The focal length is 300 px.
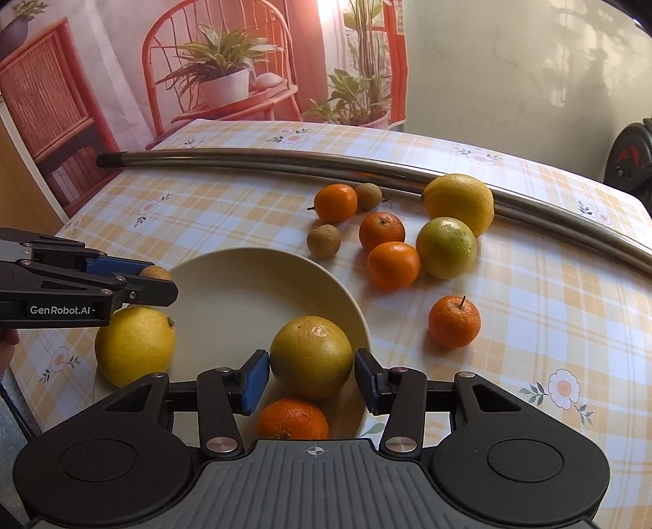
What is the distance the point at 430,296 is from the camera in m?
0.218

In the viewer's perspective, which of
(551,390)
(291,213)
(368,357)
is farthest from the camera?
(291,213)

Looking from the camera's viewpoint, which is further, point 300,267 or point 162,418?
point 300,267

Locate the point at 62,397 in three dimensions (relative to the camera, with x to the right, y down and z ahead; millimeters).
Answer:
(-231, 105, 197)

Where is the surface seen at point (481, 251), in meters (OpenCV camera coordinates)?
(0.149, -0.029, 0.237)

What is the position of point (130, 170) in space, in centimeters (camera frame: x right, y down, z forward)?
(-33.3, -21.1, 46.1)

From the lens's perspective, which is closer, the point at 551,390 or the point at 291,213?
the point at 551,390

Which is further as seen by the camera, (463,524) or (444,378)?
(444,378)

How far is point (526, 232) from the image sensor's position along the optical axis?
242mm

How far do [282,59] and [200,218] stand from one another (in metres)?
0.666

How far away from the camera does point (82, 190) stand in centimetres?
57.7

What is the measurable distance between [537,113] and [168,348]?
1465 mm

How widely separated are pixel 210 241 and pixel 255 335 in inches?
4.98

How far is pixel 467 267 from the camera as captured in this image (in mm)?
207

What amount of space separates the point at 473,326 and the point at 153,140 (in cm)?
79.3

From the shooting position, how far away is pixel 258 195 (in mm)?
331

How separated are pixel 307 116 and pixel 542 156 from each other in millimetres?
1060

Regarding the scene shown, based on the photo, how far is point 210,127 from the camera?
1.713 ft

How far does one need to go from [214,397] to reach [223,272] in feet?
0.567

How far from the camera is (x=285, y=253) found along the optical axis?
0.739 feet

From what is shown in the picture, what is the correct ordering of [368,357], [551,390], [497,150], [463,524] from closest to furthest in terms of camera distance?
[463,524]
[368,357]
[551,390]
[497,150]

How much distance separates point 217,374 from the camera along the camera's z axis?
0.296ft

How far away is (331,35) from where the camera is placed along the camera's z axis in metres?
0.692
